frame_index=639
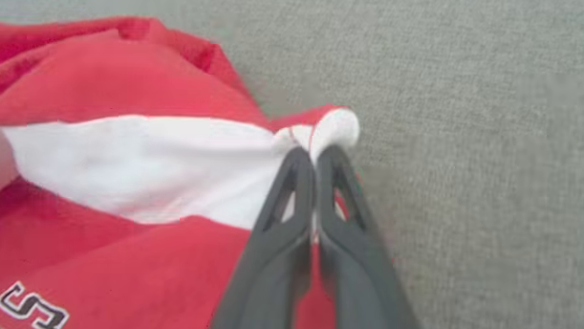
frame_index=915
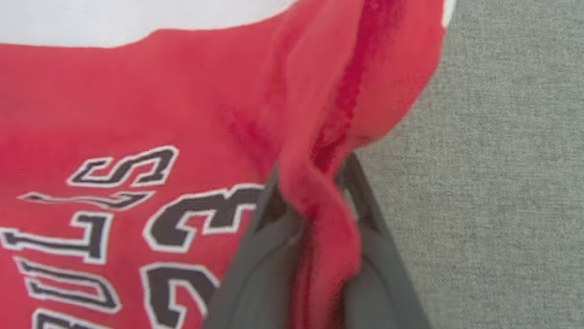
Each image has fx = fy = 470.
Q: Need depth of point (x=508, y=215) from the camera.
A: Around 5.7 inches
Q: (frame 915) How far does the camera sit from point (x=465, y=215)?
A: Around 5.7 inches
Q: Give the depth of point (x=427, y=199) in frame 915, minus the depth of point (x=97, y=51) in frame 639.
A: -1.1 inches
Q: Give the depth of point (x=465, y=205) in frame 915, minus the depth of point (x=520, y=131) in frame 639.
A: -1.3 inches
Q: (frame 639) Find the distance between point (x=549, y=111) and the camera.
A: Around 7.1 inches
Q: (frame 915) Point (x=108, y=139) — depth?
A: Around 6.3 inches
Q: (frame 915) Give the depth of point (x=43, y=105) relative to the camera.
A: Around 6.5 inches
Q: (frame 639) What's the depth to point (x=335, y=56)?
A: Around 9.1 inches
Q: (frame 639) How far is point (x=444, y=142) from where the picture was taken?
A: Around 7.4 inches
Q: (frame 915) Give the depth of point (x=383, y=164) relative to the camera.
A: Around 5.9 inches
